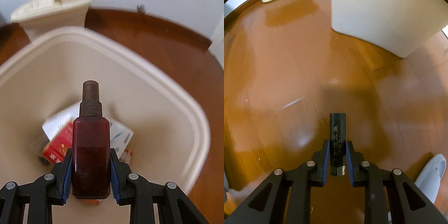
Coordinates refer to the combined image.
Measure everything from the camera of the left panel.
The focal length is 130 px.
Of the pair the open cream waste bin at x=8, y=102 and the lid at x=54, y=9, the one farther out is the lid.
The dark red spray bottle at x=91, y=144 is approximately 2.9 cm in width.
